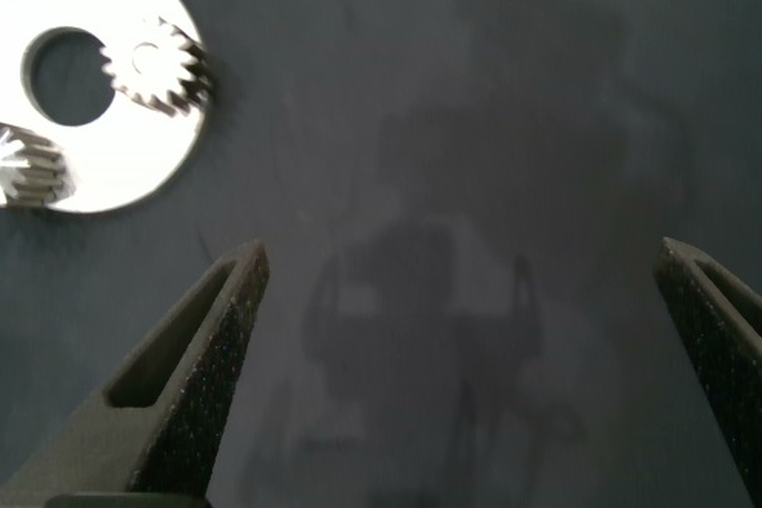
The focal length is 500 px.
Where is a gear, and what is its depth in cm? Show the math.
Location: (2, 162)
Endpoints: (0, 123), (0, 207)
Size in pixels = 207 - 123 = 84 px
True size ≈ 4.0 cm
Depth = focal length × true size / size in pixels = 500 × 4.0 / 84 = 23.8 cm
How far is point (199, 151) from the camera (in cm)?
27.2
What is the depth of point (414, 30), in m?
0.268
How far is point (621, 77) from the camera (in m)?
0.273
